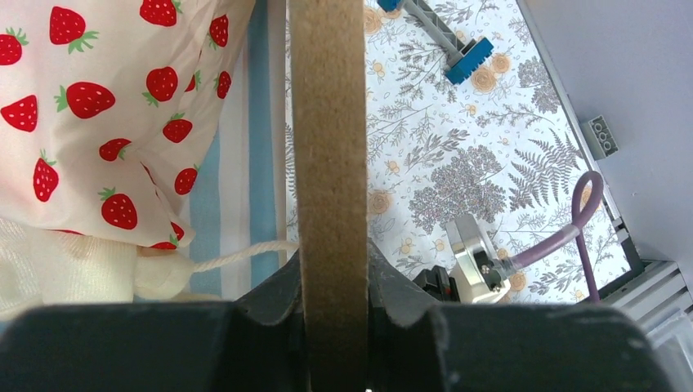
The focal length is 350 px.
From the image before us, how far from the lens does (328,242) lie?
0.229 ft

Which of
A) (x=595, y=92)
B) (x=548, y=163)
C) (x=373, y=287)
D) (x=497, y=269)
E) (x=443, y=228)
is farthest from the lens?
(x=595, y=92)

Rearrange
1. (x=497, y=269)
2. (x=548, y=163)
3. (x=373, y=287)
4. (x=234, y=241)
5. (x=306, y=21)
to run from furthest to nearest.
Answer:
1. (x=548, y=163)
2. (x=234, y=241)
3. (x=497, y=269)
4. (x=373, y=287)
5. (x=306, y=21)

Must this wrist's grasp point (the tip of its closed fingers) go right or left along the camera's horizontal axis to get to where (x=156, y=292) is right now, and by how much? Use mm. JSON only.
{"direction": "left", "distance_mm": 147}

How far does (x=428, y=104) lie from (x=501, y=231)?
197mm

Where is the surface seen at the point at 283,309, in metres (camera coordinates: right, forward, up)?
(-0.013, 0.072, -0.022)

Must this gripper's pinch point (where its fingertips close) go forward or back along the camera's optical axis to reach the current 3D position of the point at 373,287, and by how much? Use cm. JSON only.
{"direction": "back", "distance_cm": 6.1}

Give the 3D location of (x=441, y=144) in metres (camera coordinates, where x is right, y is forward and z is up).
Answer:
(0.124, 0.467, 0.074)

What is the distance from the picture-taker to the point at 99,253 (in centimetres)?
24.4

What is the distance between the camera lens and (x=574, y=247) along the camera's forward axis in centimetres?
50.0

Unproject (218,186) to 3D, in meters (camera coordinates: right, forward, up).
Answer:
(-0.145, 0.393, 0.015)

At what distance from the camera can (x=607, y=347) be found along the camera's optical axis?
31mm

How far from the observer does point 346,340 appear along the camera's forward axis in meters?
0.076

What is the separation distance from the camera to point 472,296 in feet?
0.834

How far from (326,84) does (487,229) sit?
1.492 feet

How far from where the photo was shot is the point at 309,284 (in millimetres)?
72

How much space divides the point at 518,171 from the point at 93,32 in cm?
48.7

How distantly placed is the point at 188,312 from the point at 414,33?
0.513 metres

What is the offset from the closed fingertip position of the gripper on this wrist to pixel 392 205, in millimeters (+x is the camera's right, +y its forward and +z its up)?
(58, 291, 12)

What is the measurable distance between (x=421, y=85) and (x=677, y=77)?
1.081ft

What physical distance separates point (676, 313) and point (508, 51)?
47.0 centimetres

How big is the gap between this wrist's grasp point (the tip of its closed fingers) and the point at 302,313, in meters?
0.074

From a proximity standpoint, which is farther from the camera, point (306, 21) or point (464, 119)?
point (464, 119)

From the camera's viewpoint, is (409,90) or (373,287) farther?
(409,90)

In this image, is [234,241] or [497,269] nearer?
[497,269]

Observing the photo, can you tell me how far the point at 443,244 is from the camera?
0.451 m

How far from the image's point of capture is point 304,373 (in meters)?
0.079
